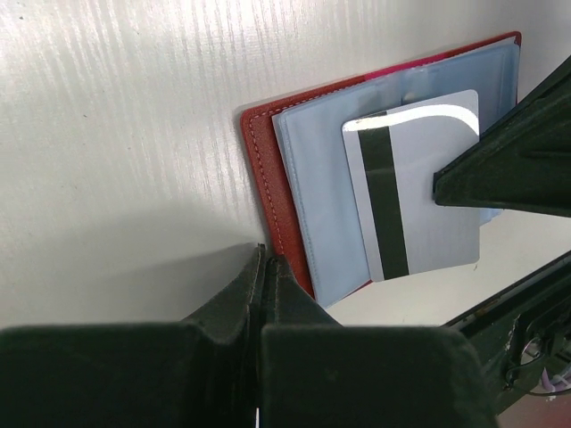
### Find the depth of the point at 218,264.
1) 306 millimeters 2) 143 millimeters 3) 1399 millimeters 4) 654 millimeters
2

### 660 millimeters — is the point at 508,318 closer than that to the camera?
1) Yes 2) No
1

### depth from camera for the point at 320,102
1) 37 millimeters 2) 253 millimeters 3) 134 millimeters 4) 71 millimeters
3

